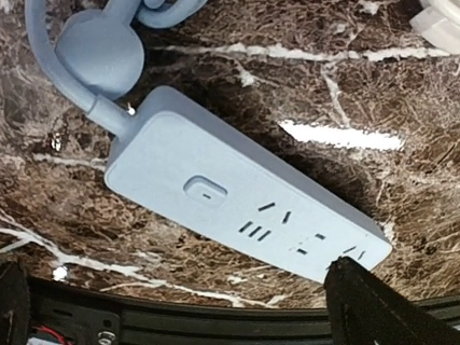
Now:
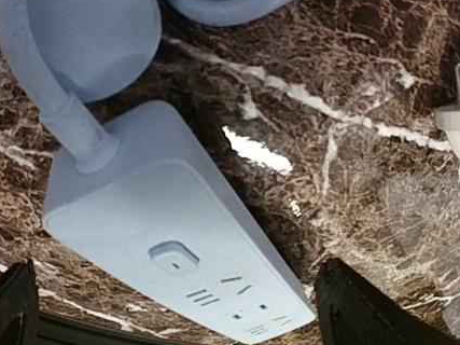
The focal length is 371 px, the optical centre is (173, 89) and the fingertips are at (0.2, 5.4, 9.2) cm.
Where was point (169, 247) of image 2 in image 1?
[194, 180]
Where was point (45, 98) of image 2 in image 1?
[82, 100]
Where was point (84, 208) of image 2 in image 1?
[124, 163]
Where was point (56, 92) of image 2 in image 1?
[88, 96]
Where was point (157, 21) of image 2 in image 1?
[135, 37]
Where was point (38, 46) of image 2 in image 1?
[71, 73]
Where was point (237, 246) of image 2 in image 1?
[246, 170]
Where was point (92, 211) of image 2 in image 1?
[130, 164]
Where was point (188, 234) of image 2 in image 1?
[202, 166]
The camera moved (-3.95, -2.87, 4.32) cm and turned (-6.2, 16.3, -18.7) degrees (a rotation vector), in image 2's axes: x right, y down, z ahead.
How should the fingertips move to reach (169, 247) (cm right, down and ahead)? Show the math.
In image 1: (194, 180)
Lens distortion: large, but it has little effect on this depth
With the camera's turn undone = (194, 180) rotated by (6.2, -16.3, 18.7) degrees = (65, 126)
Shift in y = 126 - 247 = -121 px
Pixels from centre = 126 - 89 = 37 px
Depth = (focal length * move down - pixels from centre * move ahead) / shift = (371 * (-2.87) - 37 * 4.32) / (-121) = (-1064.77 - 159.84) / (-121) = -1224.61 / (-121) = 10.1 cm
Right of the camera ~ -0.1 cm
Down from the camera ~ 4.6 cm
From the fingertips = (right, down, depth) - fingertips = (-0.1, 4.6, 10.1) - (0.2, 5.4, 9.2) = (-0.3, -0.8, 0.9) cm
Between the fingers? maybe
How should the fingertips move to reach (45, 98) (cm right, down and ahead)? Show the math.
In image 1: (82, 100)
Lens distortion: small
With the camera's turn undone = (82, 100) rotated by (6.2, -16.3, 18.7) degrees = (-33, 7)
Shift in y = 7 - 98 = -91 px
Pixels from centre = 7 - 89 = -82 px
Depth = (focal length * move down - pixels from centre * move ahead) / shift = (371 * (-2.87) - (-82) * 4.32) / (-91) = (-1064.77 - (-354.24)) / (-91) = -710.53 / (-91) = 7.8 cm
Right of the camera = (x - centre x) * depth / focal length = (45 - 173) * 7.8 / 371 = -2.7 cm
Down from the camera = (y - centre y) * depth / focal length = (98 - 89) * 7.8 / 371 = 0.2 cm
From the fingertips = (right, down, depth) - fingertips = (-2.7, 0.2, 7.8) - (0.2, 5.4, 9.2) = (-2.9, -5.2, -1.4) cm
Between the fingers? no
